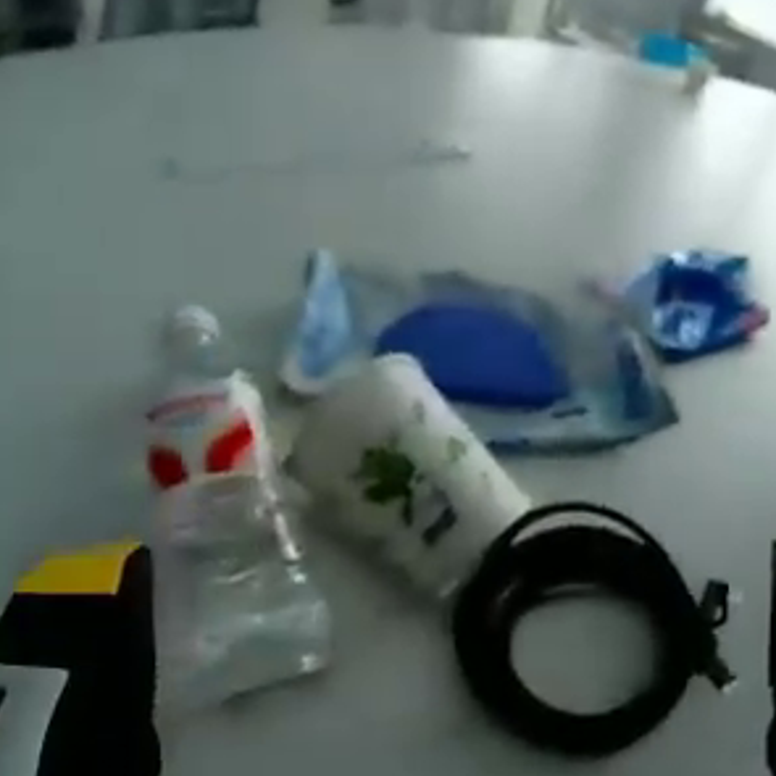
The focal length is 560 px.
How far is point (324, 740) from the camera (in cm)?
15.7
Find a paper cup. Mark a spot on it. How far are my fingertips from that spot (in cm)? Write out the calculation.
Where the fingertips would meet: at (435, 530), depth ≈ 12.4 cm
Paper cup: at (388, 461), depth ≈ 19.8 cm
Ahead = object depth - fingertip depth = 19.8 - 12.4 = 7.4 cm
Right of the fingertips ≈ -1.9 cm
Down from the fingertips ≈ 0.3 cm
Total distance = √(ahead² + right² + down²) = √(7.4² + (-1.9)² + 0.3²) = 7.6 cm
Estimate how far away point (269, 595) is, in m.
0.17
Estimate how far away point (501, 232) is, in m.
0.45
